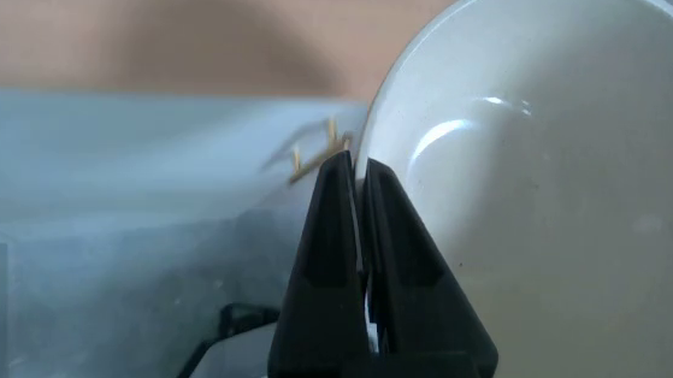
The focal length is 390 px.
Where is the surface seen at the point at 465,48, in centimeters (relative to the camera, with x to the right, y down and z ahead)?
(4.6, -5.0, 14.1)

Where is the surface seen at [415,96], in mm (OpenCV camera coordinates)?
(29, -34, 145)

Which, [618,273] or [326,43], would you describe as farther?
[326,43]

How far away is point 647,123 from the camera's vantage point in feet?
0.499

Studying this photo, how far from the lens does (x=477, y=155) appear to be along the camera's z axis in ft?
0.566

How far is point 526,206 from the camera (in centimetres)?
17.5

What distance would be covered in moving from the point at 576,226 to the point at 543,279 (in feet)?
0.090

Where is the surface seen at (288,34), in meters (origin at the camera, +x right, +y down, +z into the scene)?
(-0.029, -0.093, 0.236)

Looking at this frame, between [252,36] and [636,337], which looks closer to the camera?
[636,337]

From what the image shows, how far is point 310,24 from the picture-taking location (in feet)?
0.796

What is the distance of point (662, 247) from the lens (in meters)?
0.148

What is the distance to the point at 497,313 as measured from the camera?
6.22 inches

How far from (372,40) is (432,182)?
142 millimetres

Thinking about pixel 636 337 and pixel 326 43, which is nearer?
pixel 636 337

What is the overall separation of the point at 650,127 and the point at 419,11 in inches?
7.47

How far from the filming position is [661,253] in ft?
0.484

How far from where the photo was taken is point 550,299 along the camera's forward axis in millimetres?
158

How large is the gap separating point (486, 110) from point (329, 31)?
0.125 meters

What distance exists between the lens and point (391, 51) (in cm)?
27.9

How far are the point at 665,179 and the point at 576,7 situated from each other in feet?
0.250
